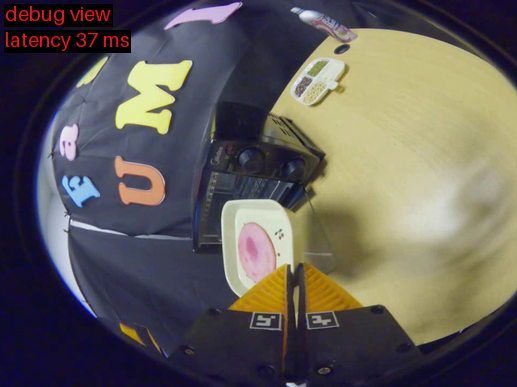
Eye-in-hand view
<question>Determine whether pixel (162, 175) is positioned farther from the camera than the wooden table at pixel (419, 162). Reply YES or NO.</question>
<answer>YES</answer>
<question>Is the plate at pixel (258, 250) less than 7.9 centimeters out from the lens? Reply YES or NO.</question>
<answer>NO</answer>
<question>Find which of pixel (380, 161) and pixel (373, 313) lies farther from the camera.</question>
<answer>Pixel (380, 161), it's more distant.</answer>
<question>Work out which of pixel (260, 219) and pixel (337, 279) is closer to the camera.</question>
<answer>The nearer one is pixel (260, 219).</answer>
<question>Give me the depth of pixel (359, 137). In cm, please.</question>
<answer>21.1 centimeters, roughly.</answer>
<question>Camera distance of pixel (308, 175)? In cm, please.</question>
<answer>About 28.2 centimeters.</answer>
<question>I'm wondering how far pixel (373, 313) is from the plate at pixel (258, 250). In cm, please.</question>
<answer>I'd say 14.8 centimeters.</answer>
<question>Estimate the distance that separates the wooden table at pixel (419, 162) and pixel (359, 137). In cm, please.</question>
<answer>~10.6 centimeters</answer>
